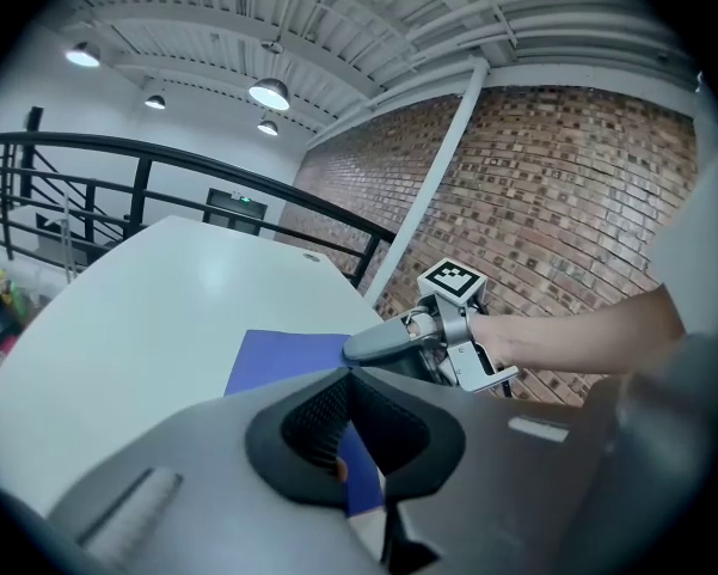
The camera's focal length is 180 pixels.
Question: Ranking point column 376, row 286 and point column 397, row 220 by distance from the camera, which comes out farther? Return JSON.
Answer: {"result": "point column 397, row 220"}

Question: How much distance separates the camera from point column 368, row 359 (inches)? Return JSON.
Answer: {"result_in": 8.3}

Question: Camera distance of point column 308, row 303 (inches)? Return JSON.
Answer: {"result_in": 14.6}

